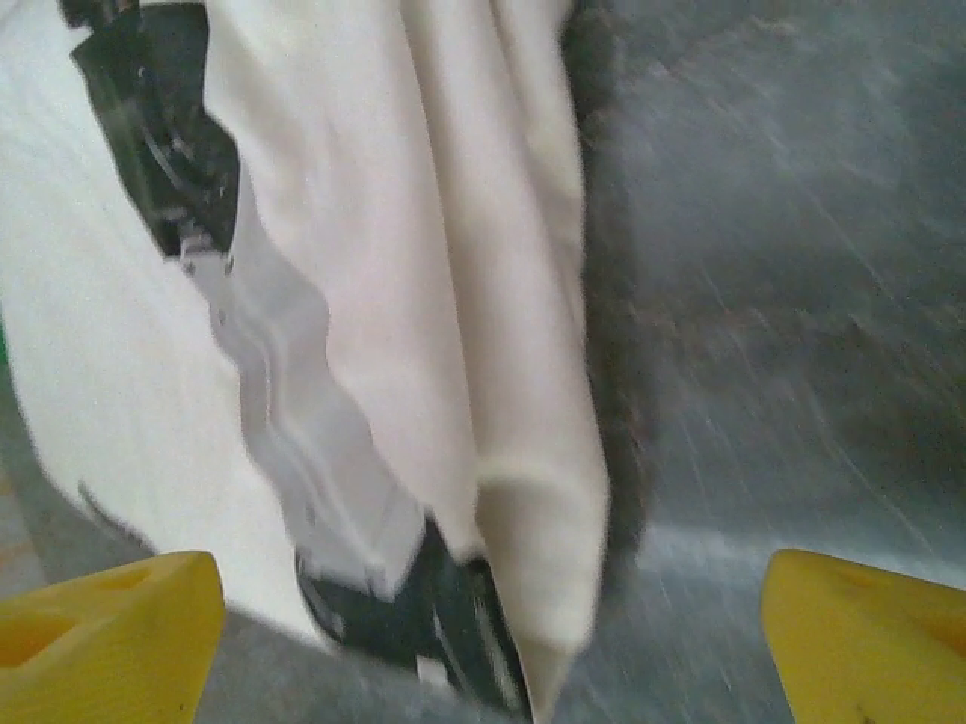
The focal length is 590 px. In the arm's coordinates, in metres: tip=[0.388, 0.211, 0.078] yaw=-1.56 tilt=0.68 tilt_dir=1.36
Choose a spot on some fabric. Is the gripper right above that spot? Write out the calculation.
Fabric: at (403, 131)
Spot straight below the gripper: (640, 453)
Gap right in the picture ≈ -0.040 m
Gap up in the picture ≈ 0.068 m
Picture right, in the arm's axes = (cos(yaw), sin(yaw)) = (cos(-1.56), sin(-1.56)) = (0.011, -1.000)
Picture up, in the arm's axes = (-sin(yaw), cos(yaw)) = (1.000, 0.011)
Move = gap right × picture right + gap up × picture up = -0.040 × (0.011, -1.000) + 0.068 × (1.000, 0.011) = (0.068, 0.041) m
Goal = tip + move = (0.388, 0.211) + (0.068, 0.041) = (0.456, 0.252) m
Length of the move = √(0.068² + 0.041²) = 0.079 m
Lined up (within 0.02 m)? 0.079 ≥ 0.02, so no
